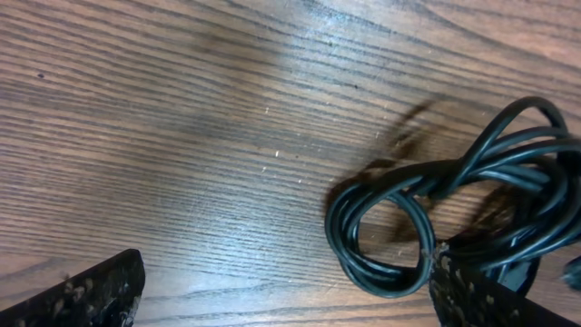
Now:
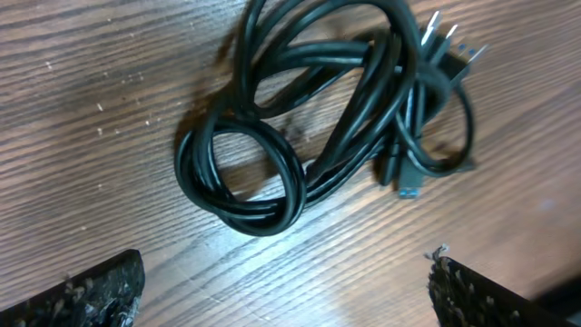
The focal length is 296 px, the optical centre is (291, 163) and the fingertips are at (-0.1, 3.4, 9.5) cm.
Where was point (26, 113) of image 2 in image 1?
[223, 132]
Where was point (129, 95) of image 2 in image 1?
[302, 156]
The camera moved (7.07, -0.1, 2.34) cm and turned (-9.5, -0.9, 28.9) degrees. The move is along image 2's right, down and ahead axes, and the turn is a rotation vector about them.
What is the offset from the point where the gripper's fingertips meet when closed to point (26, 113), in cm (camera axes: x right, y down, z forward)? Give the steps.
Same point in image 1: (223, 132)
Lens distortion: small
Corrected for the turn = (223, 132) rotated by (9.5, 0.9, -28.9) degrees = (207, 120)
Parallax in x = 207 - 26 = 181 px
Pixels from centre = 207 - 291 = -84 px
Depth = (focal length × move right - pixels from centre × move ahead) / parallax = (296 × 7.07 - (-84) × 2.34) / 181 = (2092.72 - (-196.56)) / 181 = 2289.28 / 181 = 12.6 cm
Right of the camera = (x - centre x) × depth / focal length = (26 - 291) × 12.6 / 296 = -11.3 cm
Down from the camera = (y - centre y) × depth / focal length = (113 - 163) × 12.6 / 296 = -2.1 cm
From the fingertips = (right, down, depth) - fingertips = (-11.3, -2.1, 12.6) - (-0.1, 3.4, 9.5) = (-11.2, -5.5, 3.1) cm
Would closing now pinch that exact spot? no
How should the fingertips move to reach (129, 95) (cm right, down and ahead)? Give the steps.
Same point in image 1: (302, 156)
Lens distortion: small
Corrected for the turn = (302, 156) rotated by (9.5, 0.9, -28.9) degrees = (290, 103)
Parallax in x = 290 - 129 = 161 px
Pixels from centre = 290 - 291 = -1 px
Depth = (focal length × move right - pixels from centre × move ahead) / parallax = (296 × 7.07 - (-1) × 2.34) / 161 = (2092.72 - (-2.34)) / 161 = 2095.06 / 161 = 13.0 cm
Right of the camera = (x - centre x) × depth / focal length = (129 - 291) × 13.0 / 296 = -7.1 cm
Down from the camera = (y - centre y) × depth / focal length = (95 - 163) × 13.0 / 296 = -3.0 cm
From the fingertips = (right, down, depth) - fingertips = (-7.1, -3.0, 13.0) - (-0.1, 3.4, 9.5) = (-7.0, -6.4, 3.5) cm
Would closing now pinch that exact spot? no
